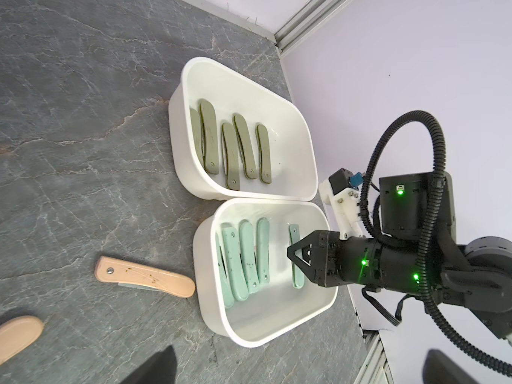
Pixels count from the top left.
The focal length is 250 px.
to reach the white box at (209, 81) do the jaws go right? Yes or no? No.
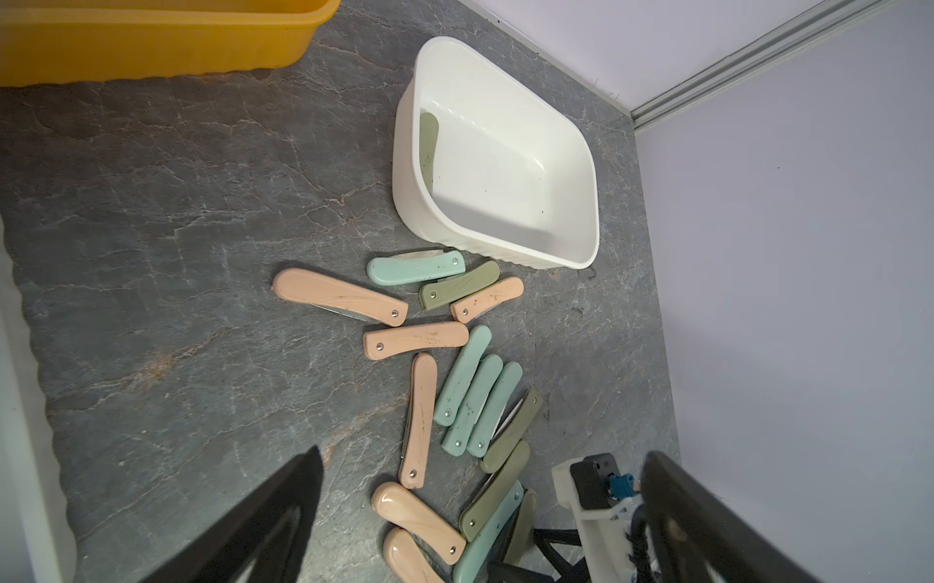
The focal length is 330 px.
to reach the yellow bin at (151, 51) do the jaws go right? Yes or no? No.
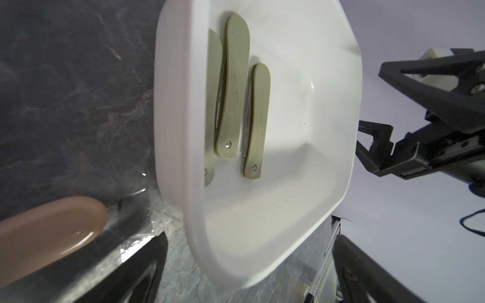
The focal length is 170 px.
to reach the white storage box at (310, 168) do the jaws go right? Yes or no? Yes.
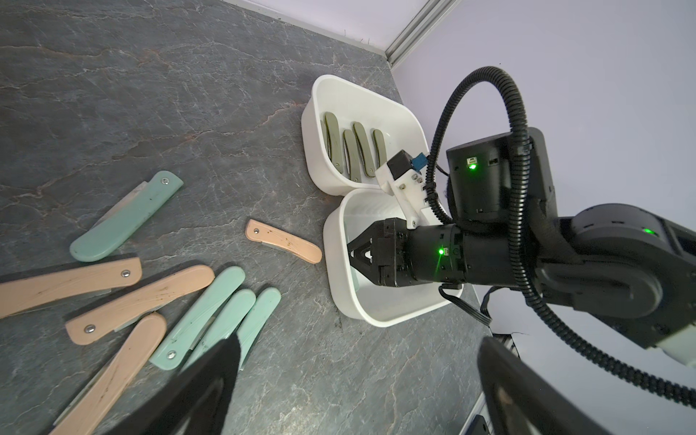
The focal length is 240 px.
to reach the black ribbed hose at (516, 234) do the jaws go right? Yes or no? Yes.
